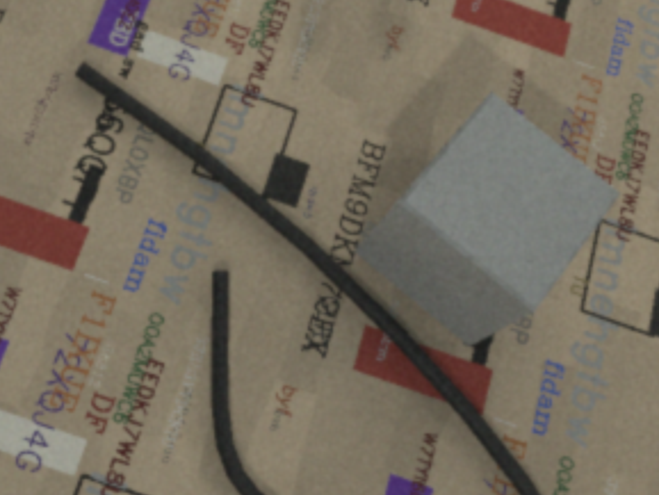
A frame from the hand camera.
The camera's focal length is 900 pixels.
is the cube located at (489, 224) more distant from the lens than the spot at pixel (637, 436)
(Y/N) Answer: N
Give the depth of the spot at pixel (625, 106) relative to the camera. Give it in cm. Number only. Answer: 41
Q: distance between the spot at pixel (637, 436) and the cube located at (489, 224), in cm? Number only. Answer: 11
